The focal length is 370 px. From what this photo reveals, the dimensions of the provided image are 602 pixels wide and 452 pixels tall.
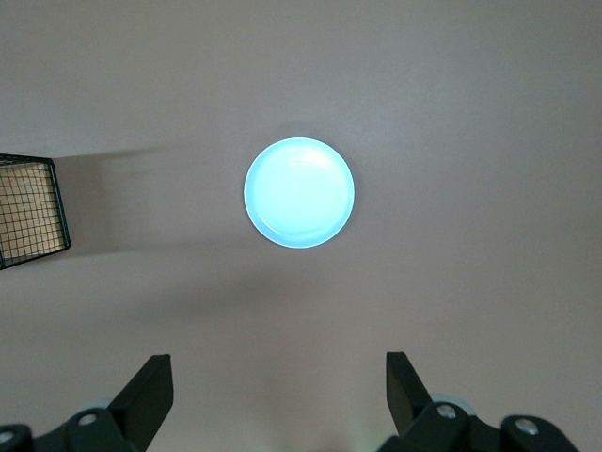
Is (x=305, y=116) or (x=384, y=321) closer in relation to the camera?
(x=305, y=116)

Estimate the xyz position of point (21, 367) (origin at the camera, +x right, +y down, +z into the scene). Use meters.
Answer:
(-0.527, 0.262, 0.673)

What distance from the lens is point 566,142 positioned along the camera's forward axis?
608mm

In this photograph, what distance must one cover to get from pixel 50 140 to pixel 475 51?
0.725 m

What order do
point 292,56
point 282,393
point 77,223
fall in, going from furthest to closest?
point 282,393, point 77,223, point 292,56

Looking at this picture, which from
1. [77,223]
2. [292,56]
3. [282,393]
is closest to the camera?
[292,56]

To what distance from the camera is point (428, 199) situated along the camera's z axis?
2.050ft

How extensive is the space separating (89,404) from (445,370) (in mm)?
672

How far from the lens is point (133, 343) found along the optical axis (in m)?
0.666

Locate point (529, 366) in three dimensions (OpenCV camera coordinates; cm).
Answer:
(41.9, 25.8, 66.9)

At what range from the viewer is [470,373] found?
671mm

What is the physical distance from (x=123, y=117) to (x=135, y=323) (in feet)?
1.195

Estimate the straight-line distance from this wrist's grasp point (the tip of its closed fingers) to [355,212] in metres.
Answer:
0.484

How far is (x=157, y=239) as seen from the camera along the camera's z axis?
0.638 m

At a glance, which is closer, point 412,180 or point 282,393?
point 412,180

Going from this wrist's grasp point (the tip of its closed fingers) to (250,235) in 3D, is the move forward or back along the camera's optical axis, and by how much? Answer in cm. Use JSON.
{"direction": "forward", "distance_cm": 47.3}

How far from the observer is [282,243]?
2.056 ft

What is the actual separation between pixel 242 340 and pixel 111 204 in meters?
0.333

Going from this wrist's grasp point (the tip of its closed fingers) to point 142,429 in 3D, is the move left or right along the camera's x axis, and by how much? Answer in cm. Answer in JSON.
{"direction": "left", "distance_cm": 4.3}

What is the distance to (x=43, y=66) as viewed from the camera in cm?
59.7

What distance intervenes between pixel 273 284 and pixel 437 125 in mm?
392

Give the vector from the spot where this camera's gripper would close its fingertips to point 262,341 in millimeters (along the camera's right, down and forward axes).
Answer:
(-63, 148, 501)

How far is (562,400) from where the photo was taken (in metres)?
0.678

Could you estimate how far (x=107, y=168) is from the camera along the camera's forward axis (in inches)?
24.42

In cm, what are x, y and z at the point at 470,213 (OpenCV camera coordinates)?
(29.0, -2.5, 62.7)

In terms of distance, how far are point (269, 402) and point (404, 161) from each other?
0.505 metres

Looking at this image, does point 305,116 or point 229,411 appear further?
point 229,411
